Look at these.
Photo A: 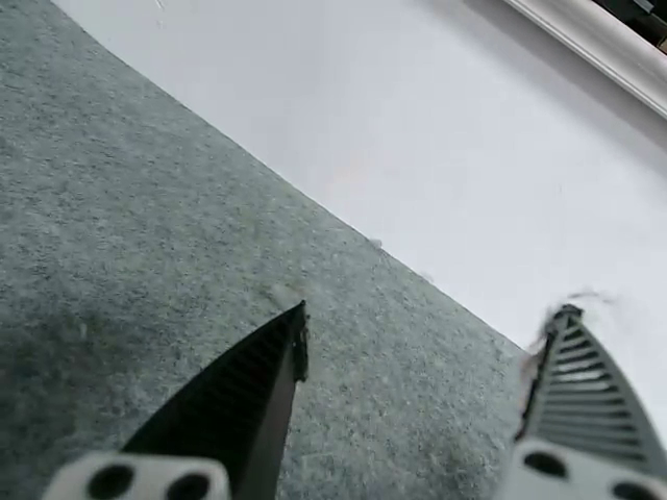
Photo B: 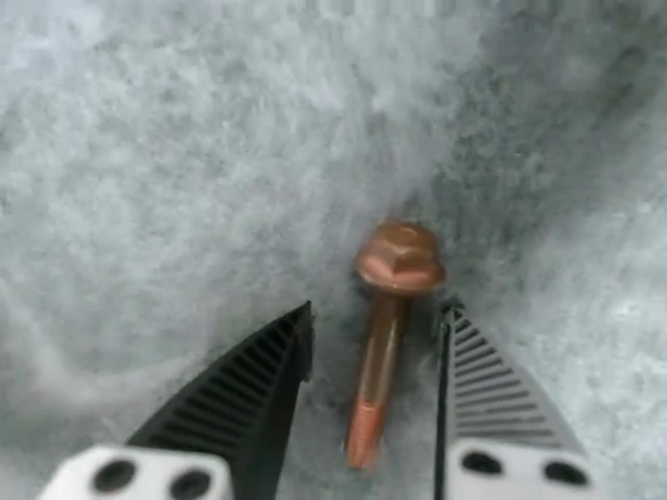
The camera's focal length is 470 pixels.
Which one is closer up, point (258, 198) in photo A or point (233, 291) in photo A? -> point (233, 291) in photo A
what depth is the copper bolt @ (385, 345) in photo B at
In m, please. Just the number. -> 0.121
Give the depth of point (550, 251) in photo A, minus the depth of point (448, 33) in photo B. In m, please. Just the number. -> 0.349
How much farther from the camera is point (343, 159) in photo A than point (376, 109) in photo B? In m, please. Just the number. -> 0.361
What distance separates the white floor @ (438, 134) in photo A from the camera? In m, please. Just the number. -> 0.438
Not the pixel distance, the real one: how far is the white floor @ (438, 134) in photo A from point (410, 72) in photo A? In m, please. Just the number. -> 0.062
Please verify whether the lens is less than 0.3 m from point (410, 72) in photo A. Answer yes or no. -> No.
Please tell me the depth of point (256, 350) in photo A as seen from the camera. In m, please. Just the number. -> 0.111
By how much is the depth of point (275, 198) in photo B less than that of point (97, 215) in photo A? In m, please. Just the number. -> 0.182
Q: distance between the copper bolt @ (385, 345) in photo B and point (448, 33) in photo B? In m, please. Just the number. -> 0.075
